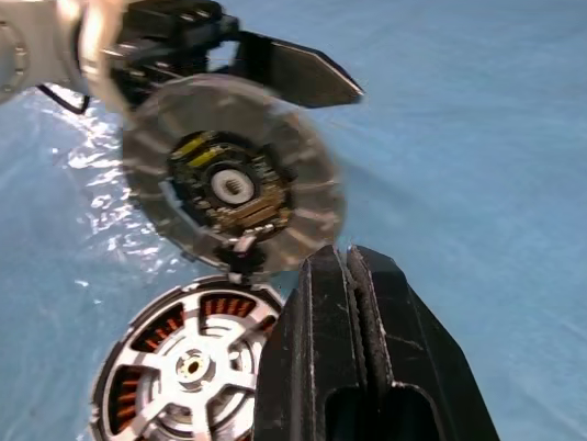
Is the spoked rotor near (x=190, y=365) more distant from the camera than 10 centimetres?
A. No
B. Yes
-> B
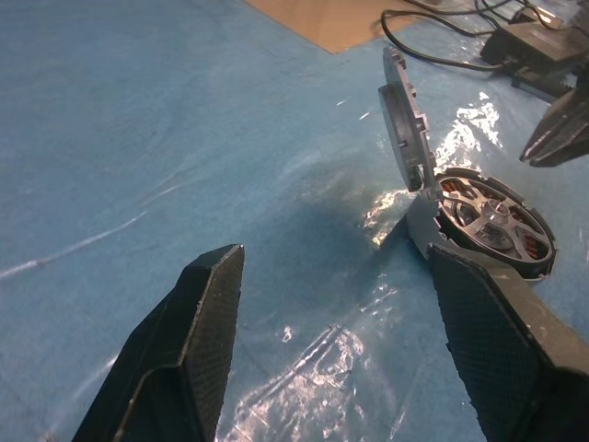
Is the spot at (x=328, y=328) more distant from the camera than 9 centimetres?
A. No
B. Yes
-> B
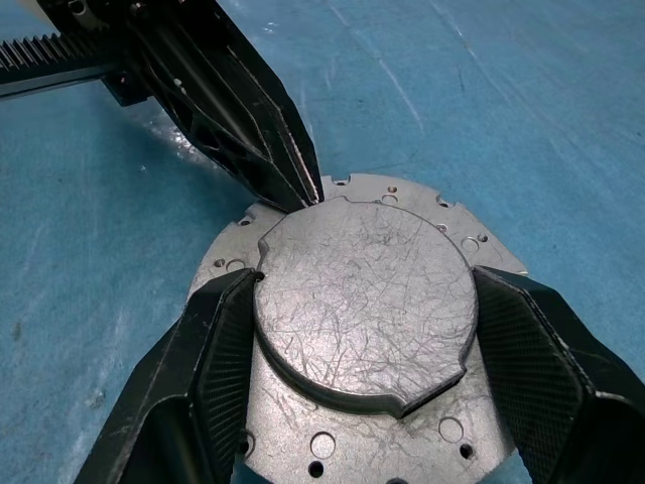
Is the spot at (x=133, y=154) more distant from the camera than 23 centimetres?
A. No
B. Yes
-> A
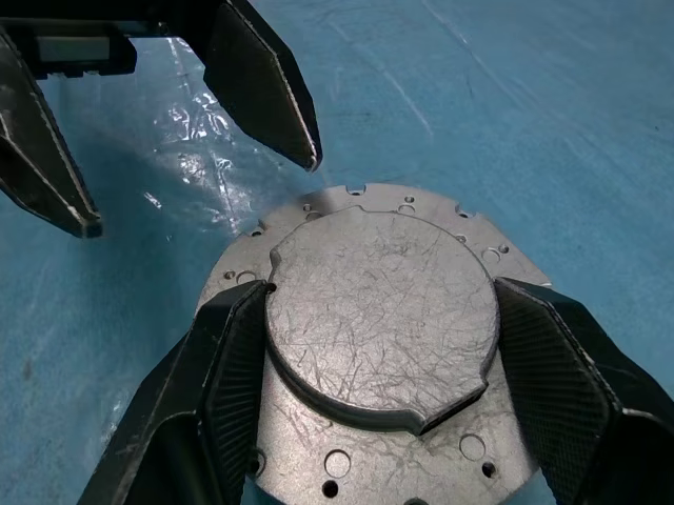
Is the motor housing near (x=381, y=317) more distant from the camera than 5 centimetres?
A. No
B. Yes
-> B
